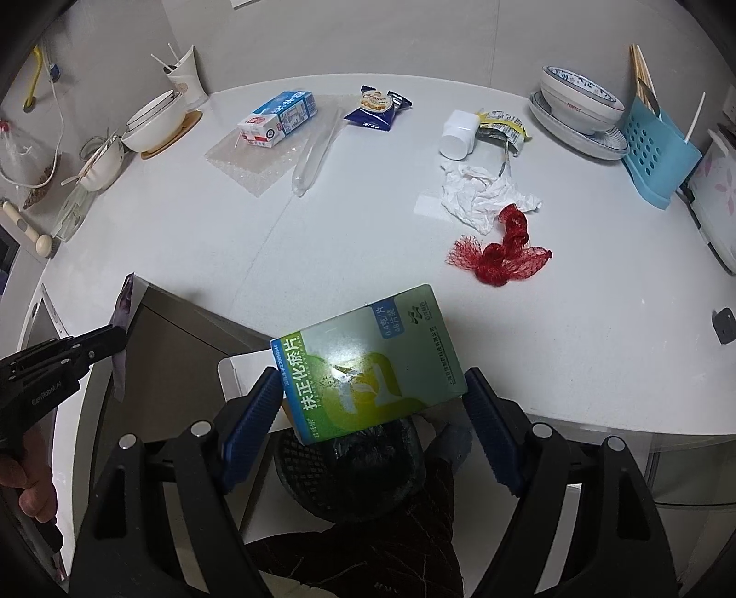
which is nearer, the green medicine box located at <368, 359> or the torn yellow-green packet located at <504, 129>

green medicine box

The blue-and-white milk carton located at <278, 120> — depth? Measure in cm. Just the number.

32.5

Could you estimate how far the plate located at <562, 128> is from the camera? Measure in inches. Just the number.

11.2

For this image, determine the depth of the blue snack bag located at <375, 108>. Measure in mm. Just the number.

338

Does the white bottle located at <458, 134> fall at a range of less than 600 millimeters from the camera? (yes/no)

yes

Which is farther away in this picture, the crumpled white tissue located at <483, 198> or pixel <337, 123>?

pixel <337, 123>

